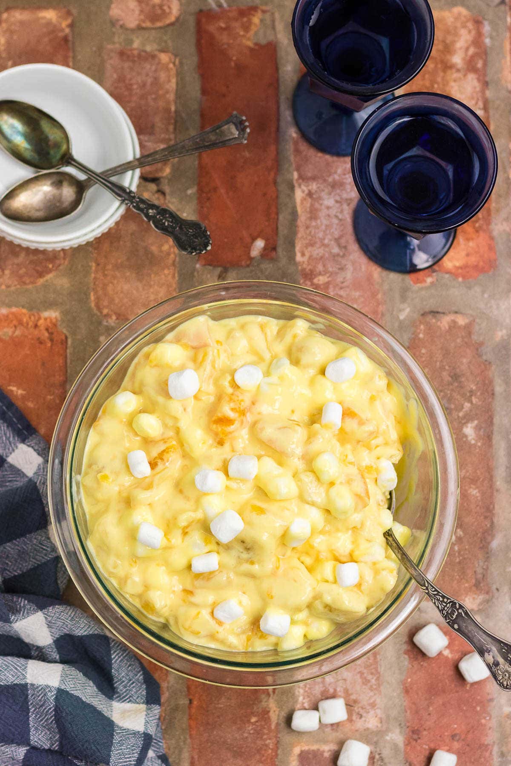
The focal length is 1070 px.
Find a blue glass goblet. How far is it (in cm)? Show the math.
Position in the image: (419, 178)
Edge pixels: (388, 267), (446, 95)
Size in pixels = √((446 − 388)² + (267 − 95)²) = 182 px
Real size ≈ 10.6 cm
Distance = focal length × real size / size in pixels = 1070 × 10.6 / 182 = 62.3 cm
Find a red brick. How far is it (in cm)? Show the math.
Position in the image: (472, 444)
Edge pixels: (451, 315), (479, 604)
Size in pixels = √((479 − 451)² + (604 − 315)²) = 290 px
Real size ≈ 18.4 cm
Distance = focal length × real size / size in pixels = 1070 × 18.4 / 290 = 67.9 cm
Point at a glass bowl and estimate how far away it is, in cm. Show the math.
Position in the image: (413, 486)
Edge pixels: (48, 477), (456, 493)
Size in pixels = √((456 − 48)² + (493 − 477)²) = 408 px
Real size ≈ 23.6 cm
Distance = focal length × real size / size in pixels = 1070 × 23.6 / 408 = 61.9 cm
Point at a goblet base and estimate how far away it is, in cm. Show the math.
Position in the image: (397, 244)
Edge pixels: (354, 230), (442, 257)
Size in pixels = √((442 − 354)² + (257 − 230)²) = 92 px
Real size ≈ 5.8 cm
Distance = focal length × real size / size in pixels = 1070 × 5.8 / 92 = 67.5 cm
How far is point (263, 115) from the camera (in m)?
0.68
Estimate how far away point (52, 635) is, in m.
0.64
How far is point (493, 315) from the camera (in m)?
0.68
